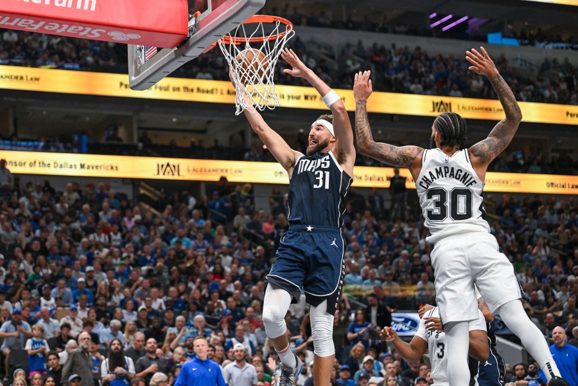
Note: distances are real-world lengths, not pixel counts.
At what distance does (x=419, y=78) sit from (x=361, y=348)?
21.1 metres

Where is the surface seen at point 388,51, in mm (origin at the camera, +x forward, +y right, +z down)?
(35688, 4706, -6673)

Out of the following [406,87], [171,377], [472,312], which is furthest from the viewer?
[406,87]

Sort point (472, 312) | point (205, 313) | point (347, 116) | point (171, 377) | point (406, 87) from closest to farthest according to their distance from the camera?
point (472, 312) < point (347, 116) < point (171, 377) < point (205, 313) < point (406, 87)

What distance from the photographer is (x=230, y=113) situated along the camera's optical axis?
34188 millimetres

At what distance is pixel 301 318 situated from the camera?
18.1 meters

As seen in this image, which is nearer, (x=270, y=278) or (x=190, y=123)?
(x=270, y=278)

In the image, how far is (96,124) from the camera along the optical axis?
37.3 meters

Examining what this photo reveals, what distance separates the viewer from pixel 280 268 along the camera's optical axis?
685 cm

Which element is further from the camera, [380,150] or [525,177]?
[525,177]

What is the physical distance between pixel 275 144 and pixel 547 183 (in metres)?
29.2

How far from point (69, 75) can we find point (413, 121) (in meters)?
15.3

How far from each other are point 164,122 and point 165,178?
9776 millimetres

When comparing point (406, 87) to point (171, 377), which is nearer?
point (171, 377)

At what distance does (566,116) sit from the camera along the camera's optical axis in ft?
112

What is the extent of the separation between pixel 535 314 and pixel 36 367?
13.2 metres

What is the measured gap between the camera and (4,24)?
23.2 ft

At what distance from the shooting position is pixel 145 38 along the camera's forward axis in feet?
25.0

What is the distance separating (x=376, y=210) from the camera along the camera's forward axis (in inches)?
1159

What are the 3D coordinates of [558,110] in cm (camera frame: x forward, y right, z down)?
(3419, 1216, -373)

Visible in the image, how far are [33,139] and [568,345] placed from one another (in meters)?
24.9

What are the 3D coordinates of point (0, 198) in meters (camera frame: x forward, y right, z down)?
(22.09, -8.42, 0.16)

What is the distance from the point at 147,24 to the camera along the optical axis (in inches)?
293
